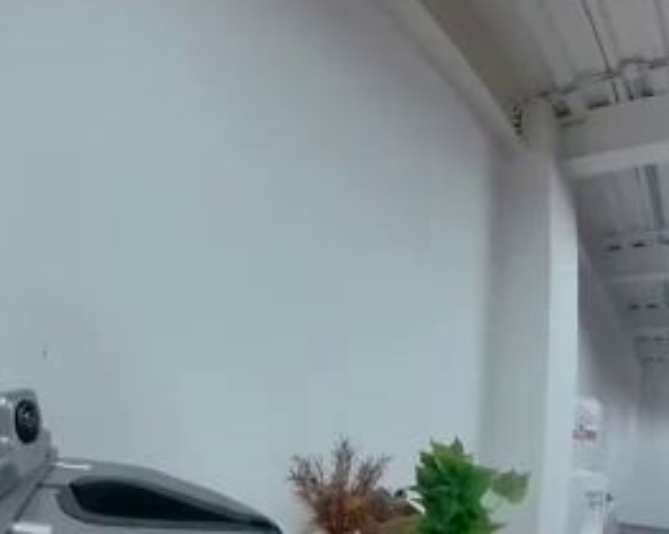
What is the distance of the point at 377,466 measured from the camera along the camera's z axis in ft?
2.475

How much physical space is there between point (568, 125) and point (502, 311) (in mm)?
1323

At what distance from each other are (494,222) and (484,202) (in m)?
0.130

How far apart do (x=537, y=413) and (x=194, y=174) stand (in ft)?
5.002

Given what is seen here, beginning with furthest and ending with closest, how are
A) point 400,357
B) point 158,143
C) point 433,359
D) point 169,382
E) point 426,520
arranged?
point 433,359 → point 400,357 → point 158,143 → point 169,382 → point 426,520

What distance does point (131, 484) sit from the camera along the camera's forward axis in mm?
152

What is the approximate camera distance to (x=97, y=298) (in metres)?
0.703

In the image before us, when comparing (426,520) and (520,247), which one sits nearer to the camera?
(426,520)

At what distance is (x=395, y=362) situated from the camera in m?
1.194

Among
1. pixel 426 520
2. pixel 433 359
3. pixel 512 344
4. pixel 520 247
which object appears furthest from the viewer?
pixel 520 247

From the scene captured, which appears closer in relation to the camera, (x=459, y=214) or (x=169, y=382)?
(x=169, y=382)

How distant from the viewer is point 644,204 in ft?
8.578

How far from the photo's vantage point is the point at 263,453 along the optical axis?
2.703ft

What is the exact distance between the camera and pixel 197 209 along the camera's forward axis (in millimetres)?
878

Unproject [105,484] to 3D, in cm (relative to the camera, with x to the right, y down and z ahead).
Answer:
(-10.8, 8.6, 14.8)

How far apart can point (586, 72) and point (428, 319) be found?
172.6 centimetres

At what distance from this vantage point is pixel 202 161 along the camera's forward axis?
0.911 m

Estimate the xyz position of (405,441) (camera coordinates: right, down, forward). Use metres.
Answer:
(0.219, 0.558, 1.149)

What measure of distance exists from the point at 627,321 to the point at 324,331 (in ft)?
16.424

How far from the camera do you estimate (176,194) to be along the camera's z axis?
856 millimetres

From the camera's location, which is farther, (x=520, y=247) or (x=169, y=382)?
(x=520, y=247)

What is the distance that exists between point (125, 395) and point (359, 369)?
0.620 metres

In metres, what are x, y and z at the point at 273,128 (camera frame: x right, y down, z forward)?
(-0.160, -0.357, 1.061)
